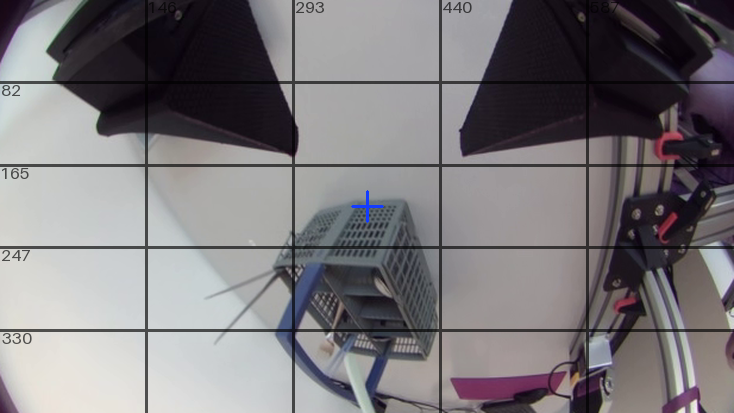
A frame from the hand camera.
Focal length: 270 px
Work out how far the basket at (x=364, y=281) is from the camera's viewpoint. Close to 31.0 cm.
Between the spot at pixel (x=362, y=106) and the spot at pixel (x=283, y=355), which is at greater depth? The spot at pixel (x=283, y=355) is deeper.
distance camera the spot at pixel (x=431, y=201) 33.0 cm or so.
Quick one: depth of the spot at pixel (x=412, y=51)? Somewhere near 23.3 cm.
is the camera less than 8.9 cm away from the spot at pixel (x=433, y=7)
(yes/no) no
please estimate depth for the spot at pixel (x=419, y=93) It's roughly 25.7 cm from the lens.
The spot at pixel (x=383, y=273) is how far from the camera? 25.1 cm or so.
